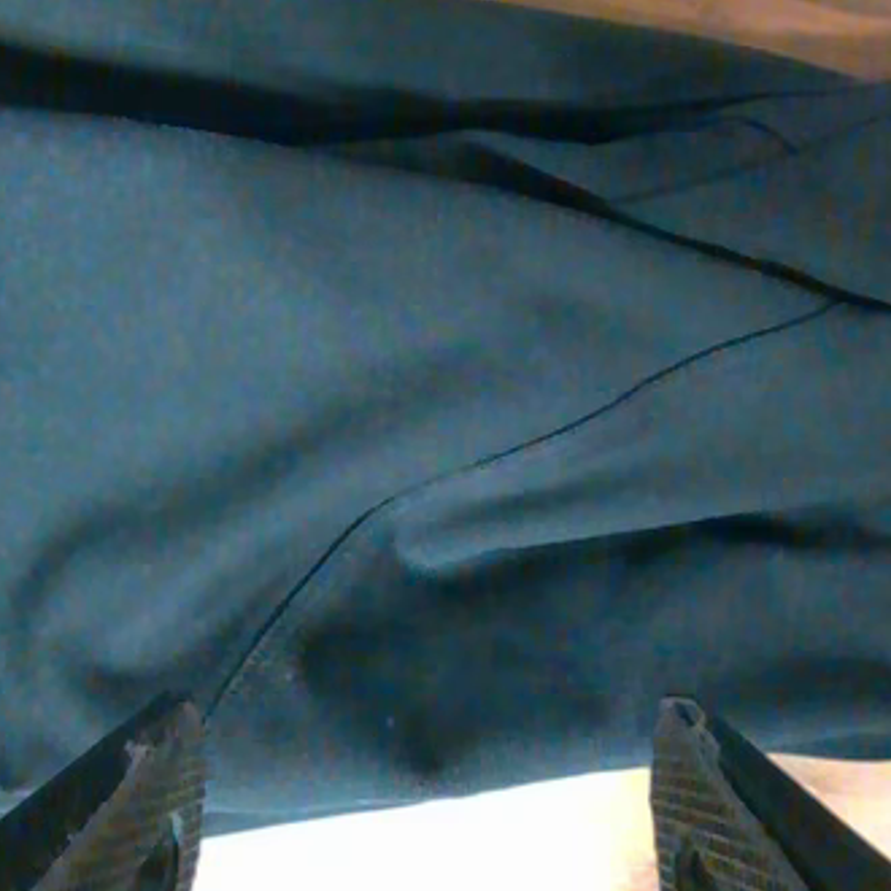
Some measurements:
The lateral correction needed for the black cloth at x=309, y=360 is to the left.
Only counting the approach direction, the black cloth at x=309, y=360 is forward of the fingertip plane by 97 mm.
